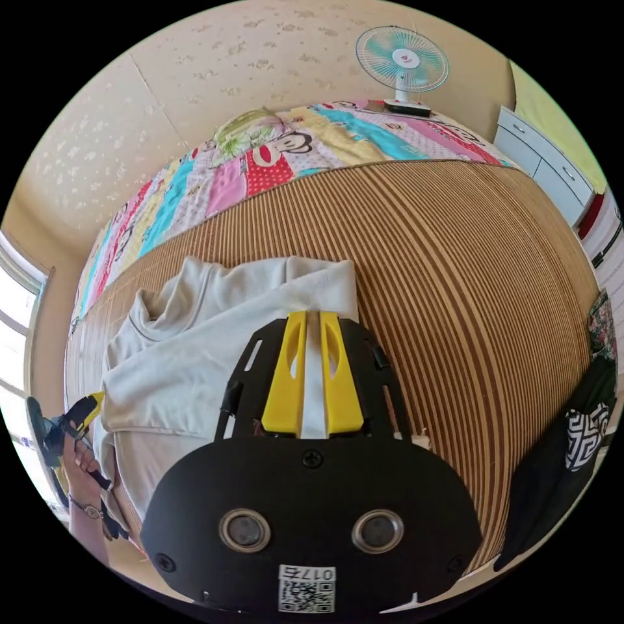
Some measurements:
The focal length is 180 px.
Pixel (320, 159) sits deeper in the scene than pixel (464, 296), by 0.124 metres.
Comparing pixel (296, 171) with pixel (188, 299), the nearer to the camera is pixel (188, 299).
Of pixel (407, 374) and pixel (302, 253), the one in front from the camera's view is pixel (407, 374).
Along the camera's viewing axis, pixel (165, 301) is 0.207 metres out.
